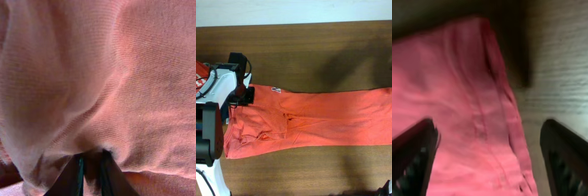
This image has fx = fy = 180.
Where does the fabric at pixel <164, 81> sit laterally compared with the fingertips, in cm? Roughly is fine. Just the number. Positive means right.
=> 3
For alignment with the fabric at pixel <164, 81>, how much vertical motion in the tool frame does the gripper need, in cm? Roughly is fine. Just the number. Count down as positive.
=> -4
